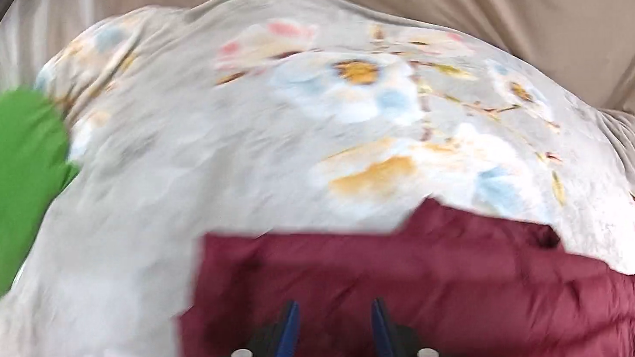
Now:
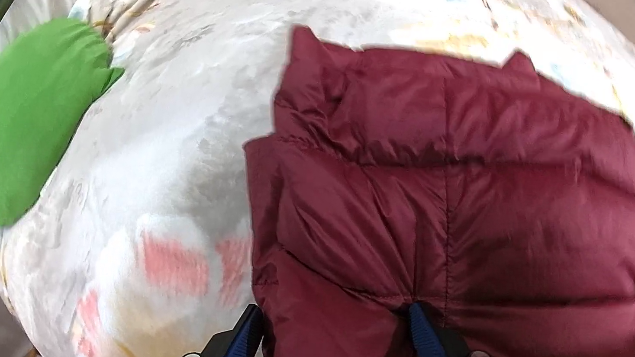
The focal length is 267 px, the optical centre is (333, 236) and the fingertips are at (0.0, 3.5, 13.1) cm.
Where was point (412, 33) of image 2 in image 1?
[333, 169]
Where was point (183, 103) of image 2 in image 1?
[128, 242]
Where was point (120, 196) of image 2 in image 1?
[85, 321]
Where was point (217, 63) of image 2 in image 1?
[156, 199]
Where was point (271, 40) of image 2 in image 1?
[202, 178]
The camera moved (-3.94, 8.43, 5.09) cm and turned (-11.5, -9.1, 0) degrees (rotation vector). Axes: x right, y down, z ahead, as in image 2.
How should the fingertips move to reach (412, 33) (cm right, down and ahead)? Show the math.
Match in image 1: (333, 169)
Lens distortion: too large to triangulate
Estimated depth ~ 20.9 cm
Right of the camera ~ 8.2 cm
Down from the camera ~ -21.1 cm
Offset = (right, down, depth) - fingertips = (8.2, -21.1, 20.9) - (0.0, 3.5, 13.1) = (8.2, -24.6, 7.8) cm
Between the fingers? no
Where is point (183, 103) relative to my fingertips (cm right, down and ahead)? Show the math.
Match in image 1: (128, 242)
Lens distortion: too large to triangulate
Estimated depth ~ 19.8 cm
Right of the camera ~ -14.0 cm
Down from the camera ~ -12.4 cm
Offset = (right, down, depth) - fingertips = (-14.0, -12.4, 19.8) - (0.0, 3.5, 13.1) = (-14.0, -15.9, 6.7) cm
Between the fingers? no
